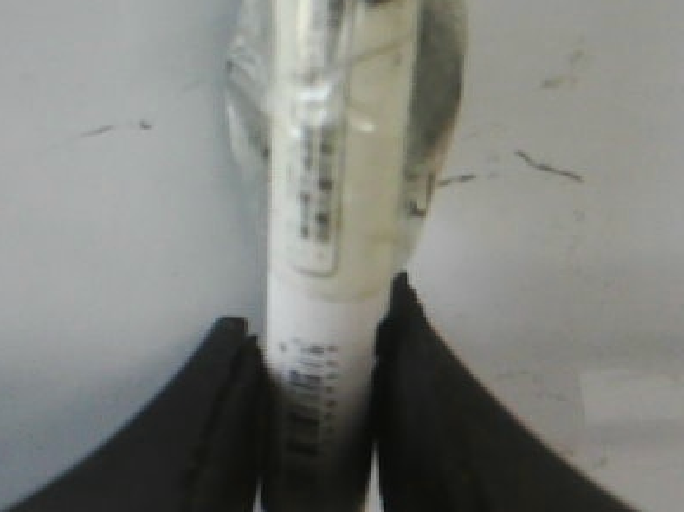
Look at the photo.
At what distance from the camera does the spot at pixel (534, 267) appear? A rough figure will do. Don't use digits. thirteen centimetres
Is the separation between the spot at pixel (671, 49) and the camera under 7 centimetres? no
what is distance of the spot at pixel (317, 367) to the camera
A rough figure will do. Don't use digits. eleven centimetres
